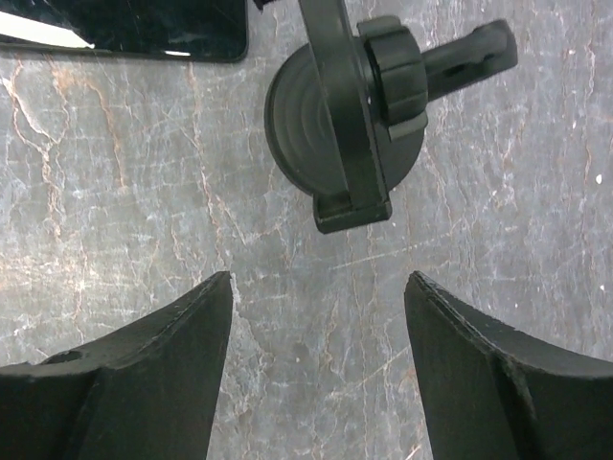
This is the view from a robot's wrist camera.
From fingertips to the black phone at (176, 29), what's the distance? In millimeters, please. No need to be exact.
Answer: around 190 millimeters
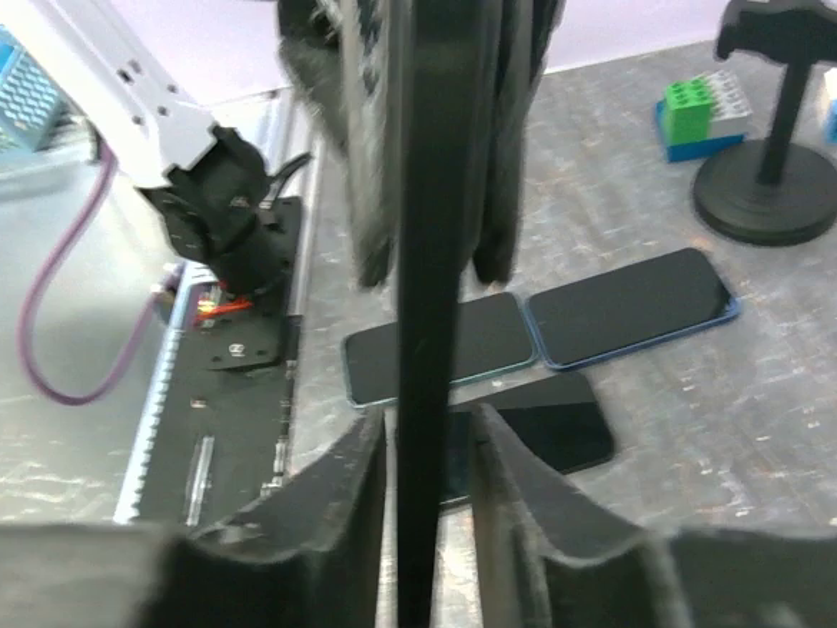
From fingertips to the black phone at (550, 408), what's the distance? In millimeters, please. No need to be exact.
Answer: around 296 millimeters
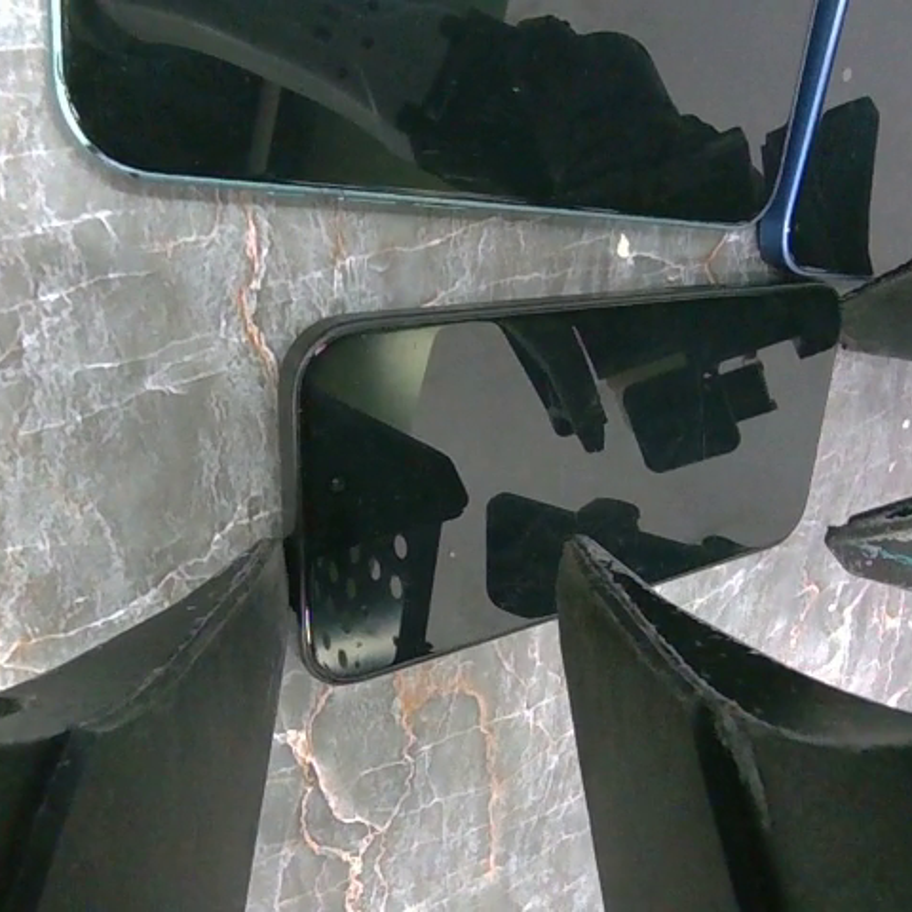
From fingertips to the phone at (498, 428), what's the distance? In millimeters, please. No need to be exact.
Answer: around 31 millimeters
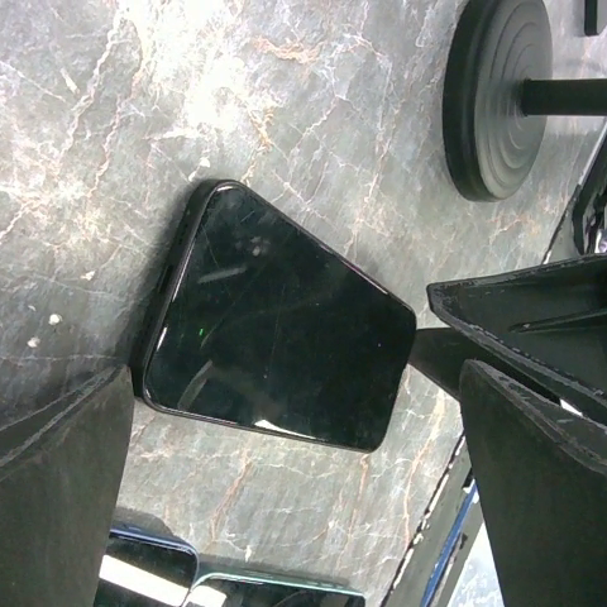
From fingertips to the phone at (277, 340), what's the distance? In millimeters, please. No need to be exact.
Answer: around 44 millimeters
